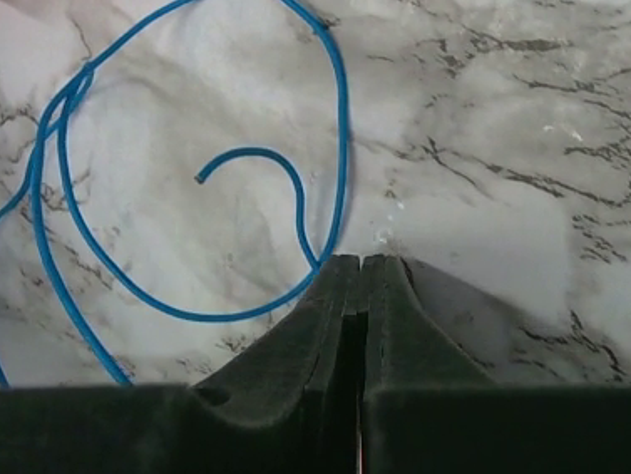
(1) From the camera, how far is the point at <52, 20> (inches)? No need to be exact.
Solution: About 8 in.
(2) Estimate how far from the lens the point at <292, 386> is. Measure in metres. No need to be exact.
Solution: Around 0.08 m.
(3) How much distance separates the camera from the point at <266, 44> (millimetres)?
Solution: I'd estimate 166 mm.
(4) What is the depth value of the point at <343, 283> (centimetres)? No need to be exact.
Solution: About 12 cm.
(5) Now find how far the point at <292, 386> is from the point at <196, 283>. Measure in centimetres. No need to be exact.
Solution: They're about 11 cm apart.
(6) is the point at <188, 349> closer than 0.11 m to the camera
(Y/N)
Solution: N
